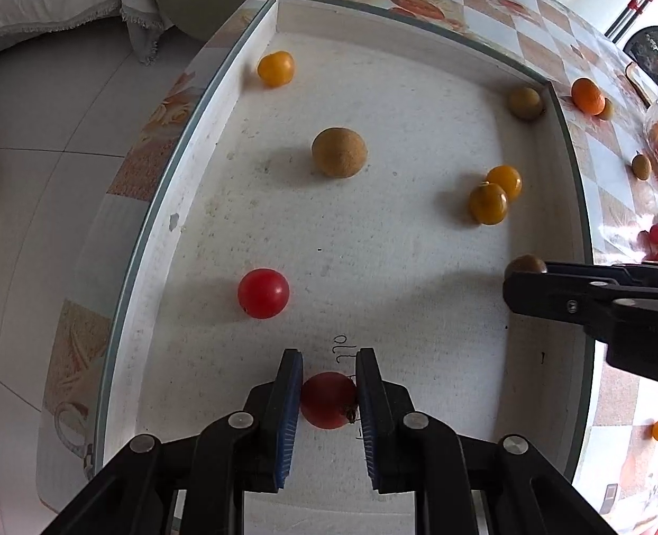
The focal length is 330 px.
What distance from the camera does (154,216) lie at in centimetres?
11.3

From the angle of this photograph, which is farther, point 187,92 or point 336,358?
point 187,92

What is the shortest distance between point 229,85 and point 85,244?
0.114 meters

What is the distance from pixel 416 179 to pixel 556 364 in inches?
5.05

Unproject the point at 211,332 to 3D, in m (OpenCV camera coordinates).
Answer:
(-0.050, 0.028, 0.131)

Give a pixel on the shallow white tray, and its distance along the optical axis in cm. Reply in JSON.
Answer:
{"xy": [216, 135], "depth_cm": 15.3}

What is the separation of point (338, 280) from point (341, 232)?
0.023 metres

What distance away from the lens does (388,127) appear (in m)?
0.173

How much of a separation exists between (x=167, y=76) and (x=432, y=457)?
1.176 m

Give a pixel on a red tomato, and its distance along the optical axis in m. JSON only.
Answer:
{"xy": [327, 402], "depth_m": 0.110}

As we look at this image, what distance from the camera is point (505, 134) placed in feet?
0.618

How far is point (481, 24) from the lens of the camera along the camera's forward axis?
237 mm

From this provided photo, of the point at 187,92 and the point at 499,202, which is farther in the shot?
the point at 187,92

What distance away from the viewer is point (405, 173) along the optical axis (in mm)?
164

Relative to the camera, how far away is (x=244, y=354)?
5.13 inches

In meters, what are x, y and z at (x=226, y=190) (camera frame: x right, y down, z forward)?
(-0.050, -0.037, 0.150)

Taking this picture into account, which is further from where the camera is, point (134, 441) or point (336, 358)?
point (336, 358)

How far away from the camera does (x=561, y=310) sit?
4.07 inches

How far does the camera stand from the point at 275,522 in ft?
0.350
